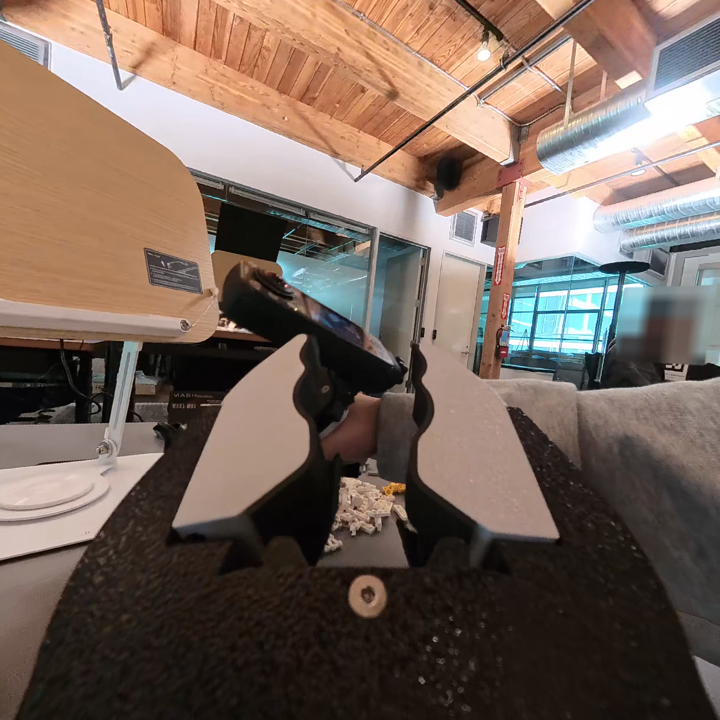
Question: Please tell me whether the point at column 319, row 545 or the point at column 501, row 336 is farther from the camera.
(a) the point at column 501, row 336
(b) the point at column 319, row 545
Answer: a

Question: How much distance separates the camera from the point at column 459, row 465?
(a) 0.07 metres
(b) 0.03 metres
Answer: a

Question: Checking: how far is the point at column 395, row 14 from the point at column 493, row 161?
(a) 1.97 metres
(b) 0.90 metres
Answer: a

